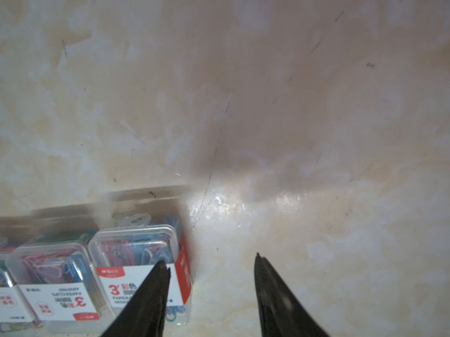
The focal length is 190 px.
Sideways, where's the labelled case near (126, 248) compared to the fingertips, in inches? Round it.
2 inches left

